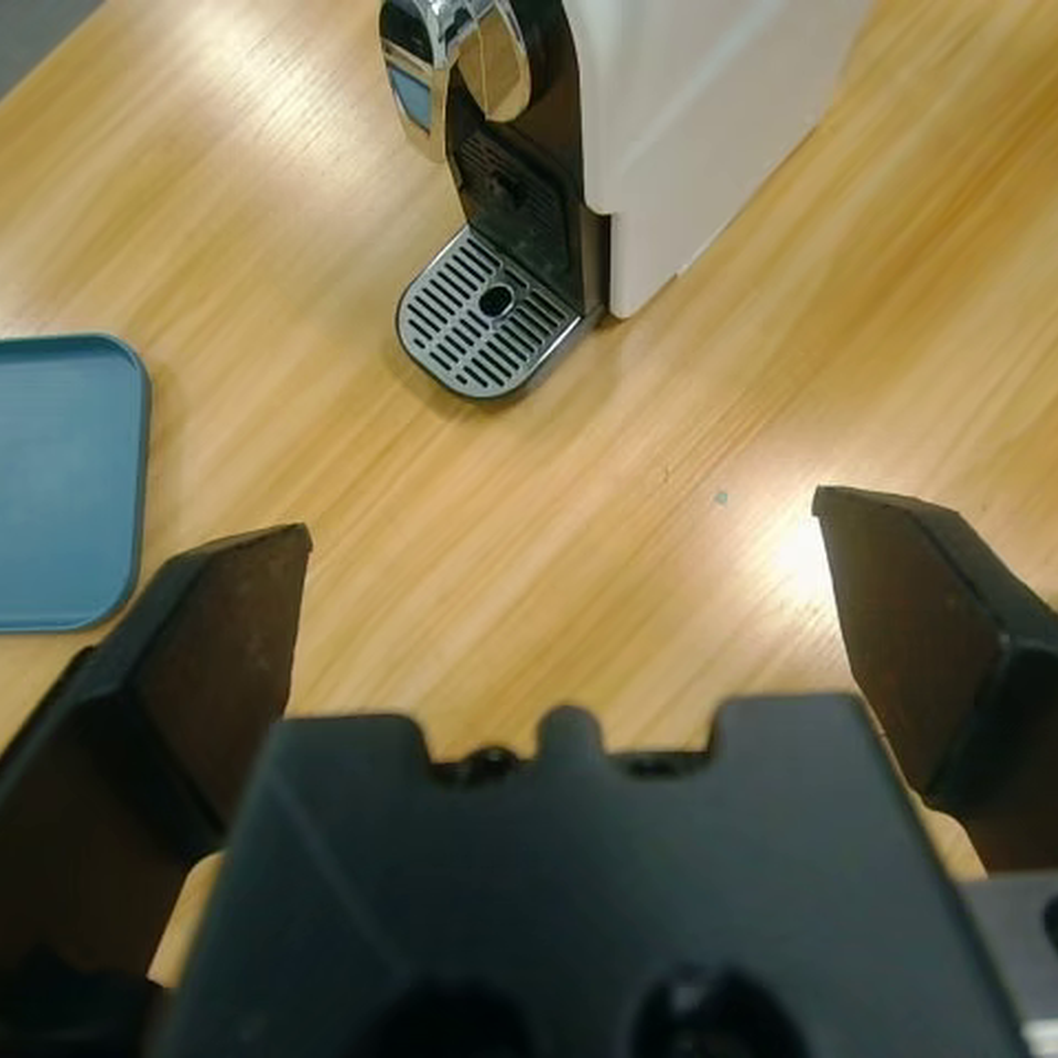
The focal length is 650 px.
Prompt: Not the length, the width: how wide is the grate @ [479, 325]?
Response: 3.3in

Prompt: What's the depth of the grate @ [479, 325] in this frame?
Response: 13.6in

